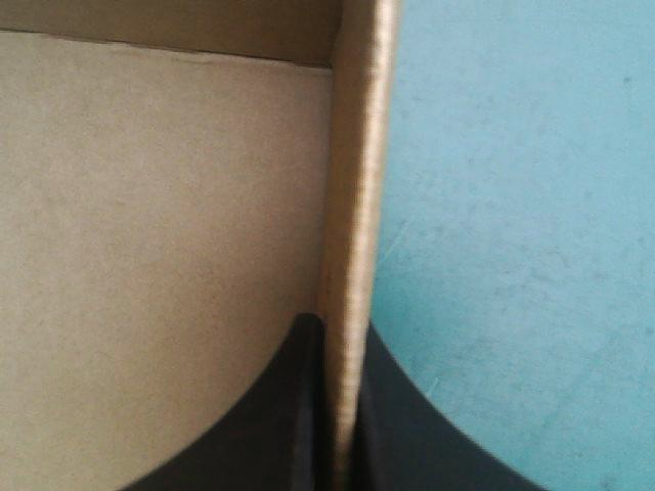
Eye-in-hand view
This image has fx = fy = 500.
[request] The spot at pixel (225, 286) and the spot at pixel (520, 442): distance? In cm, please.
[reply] approx 10.9 cm
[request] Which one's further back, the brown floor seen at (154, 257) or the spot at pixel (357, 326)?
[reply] That would be the brown floor seen at (154, 257).
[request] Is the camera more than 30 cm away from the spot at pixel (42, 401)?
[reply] nope
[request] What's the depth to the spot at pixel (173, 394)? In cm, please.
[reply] Maybe 16.1 cm.
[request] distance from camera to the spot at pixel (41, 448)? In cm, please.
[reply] It's about 16.3 cm away.
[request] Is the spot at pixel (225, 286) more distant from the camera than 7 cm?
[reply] yep
